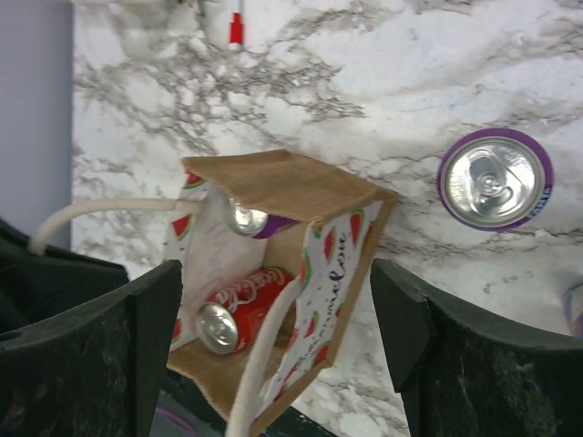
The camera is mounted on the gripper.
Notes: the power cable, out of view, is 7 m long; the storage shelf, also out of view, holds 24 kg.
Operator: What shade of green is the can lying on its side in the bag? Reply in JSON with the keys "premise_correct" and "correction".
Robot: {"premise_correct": false, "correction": "The can lying on its side in the bag is red, not green."}
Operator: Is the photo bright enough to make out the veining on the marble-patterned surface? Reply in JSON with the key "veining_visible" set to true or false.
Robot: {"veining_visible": true}
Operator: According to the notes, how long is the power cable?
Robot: The power cable is 7 m long.
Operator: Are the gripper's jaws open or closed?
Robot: The gripper is open, with its two dark jaws spread apart.
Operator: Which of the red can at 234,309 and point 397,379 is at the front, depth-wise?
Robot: point 397,379
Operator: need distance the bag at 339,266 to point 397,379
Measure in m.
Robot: 0.189
